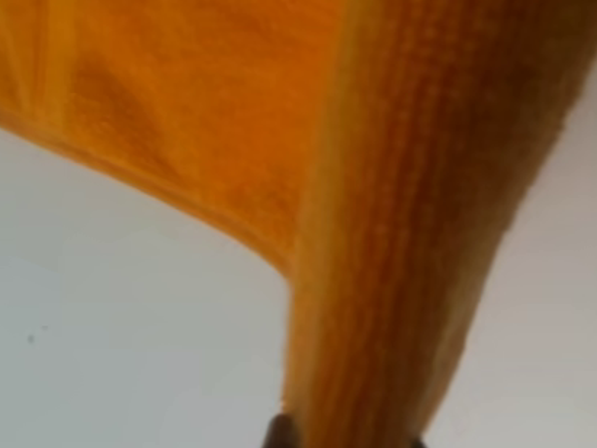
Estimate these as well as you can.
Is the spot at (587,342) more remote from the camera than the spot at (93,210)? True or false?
false
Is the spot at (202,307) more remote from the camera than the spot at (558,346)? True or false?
true
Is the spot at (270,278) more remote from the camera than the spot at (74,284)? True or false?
false
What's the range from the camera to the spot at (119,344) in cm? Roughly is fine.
approximately 34 cm
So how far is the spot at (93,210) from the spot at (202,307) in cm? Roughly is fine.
approximately 6 cm
